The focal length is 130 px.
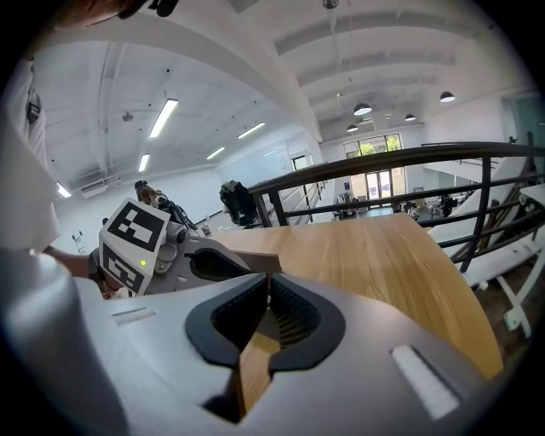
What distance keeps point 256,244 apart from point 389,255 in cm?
52.9

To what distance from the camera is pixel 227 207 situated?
2.301 meters

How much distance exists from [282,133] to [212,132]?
9.433 ft

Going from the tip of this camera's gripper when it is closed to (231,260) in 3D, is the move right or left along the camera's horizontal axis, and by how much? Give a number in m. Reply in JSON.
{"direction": "left", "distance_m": 0.056}

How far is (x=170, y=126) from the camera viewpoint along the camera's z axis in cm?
287.3

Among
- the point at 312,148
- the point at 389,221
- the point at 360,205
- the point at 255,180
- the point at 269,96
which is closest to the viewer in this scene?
the point at 389,221

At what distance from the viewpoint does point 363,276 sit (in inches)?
10.33

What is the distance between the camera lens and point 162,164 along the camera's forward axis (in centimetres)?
425.3

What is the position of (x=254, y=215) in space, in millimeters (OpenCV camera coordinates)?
(-360, 1, 2446)

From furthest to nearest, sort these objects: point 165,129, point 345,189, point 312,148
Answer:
point 345,189, point 312,148, point 165,129

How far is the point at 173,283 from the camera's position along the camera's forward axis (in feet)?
0.371

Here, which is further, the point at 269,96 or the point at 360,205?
the point at 269,96

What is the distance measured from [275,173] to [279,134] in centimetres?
160.9

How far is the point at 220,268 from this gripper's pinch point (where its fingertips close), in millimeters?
113

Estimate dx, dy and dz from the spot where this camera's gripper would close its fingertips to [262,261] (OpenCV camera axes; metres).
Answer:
(-0.011, 0.026, 0.110)

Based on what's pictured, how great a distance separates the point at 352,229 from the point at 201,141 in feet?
21.435

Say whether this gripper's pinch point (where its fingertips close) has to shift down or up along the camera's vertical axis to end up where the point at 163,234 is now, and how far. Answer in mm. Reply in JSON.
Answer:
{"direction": "up", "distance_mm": 31}

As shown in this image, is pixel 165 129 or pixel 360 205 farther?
pixel 165 129

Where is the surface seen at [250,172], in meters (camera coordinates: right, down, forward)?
(-1.004, -1.963, 5.620)

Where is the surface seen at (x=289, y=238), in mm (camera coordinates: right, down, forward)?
(77, 101, 575)

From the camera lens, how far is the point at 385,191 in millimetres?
5530

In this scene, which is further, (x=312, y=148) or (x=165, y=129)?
(x=312, y=148)

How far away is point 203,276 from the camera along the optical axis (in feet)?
0.468

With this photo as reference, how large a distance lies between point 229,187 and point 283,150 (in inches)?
152.73

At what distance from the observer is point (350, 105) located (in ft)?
12.379

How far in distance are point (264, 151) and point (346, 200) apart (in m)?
5.191

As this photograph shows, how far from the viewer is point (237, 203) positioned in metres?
2.168
